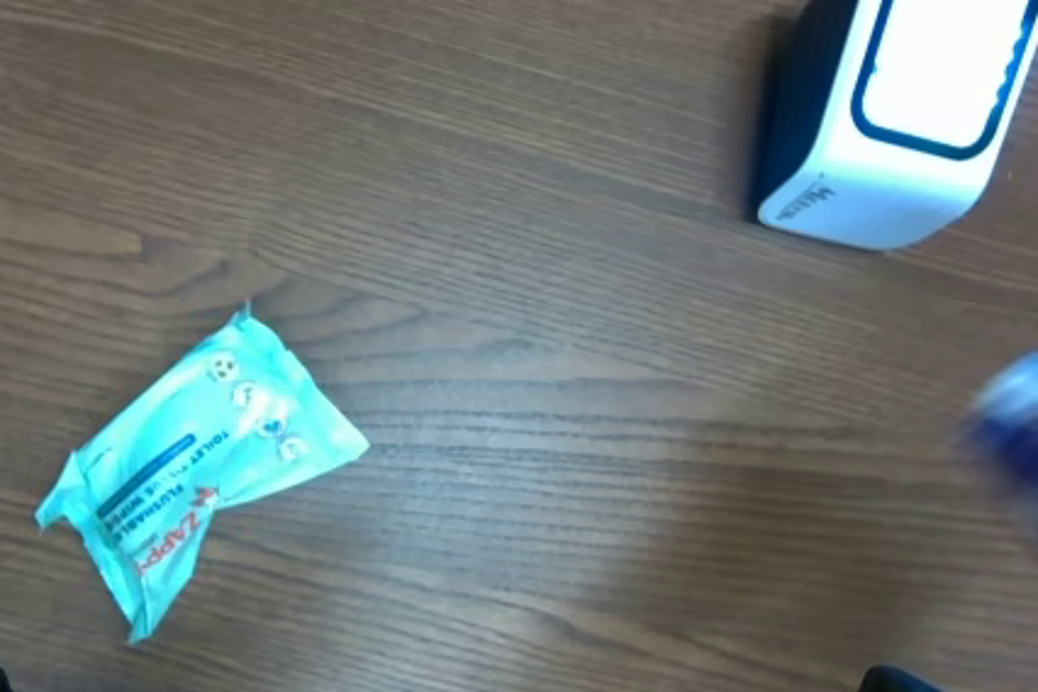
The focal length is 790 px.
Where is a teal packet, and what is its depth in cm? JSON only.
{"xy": [232, 430], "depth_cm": 32.9}
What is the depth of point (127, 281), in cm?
35.2
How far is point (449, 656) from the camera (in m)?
0.36
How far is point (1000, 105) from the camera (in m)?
0.35
